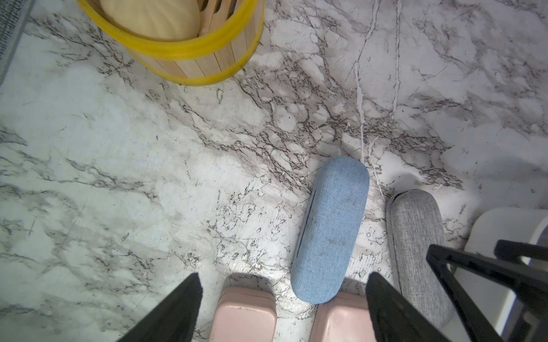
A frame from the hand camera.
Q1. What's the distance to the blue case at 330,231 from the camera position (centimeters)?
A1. Depth: 20.1 centimeters.

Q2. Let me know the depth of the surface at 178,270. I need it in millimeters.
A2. Roughly 221 millimeters.

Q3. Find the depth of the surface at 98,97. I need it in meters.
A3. The depth is 0.207 meters.

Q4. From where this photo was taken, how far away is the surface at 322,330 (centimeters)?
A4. Its depth is about 21.1 centimeters.

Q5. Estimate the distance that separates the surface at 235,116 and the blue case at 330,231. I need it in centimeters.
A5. Best guess: 16.0 centimeters.

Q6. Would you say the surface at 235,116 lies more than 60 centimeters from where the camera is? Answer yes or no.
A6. No.

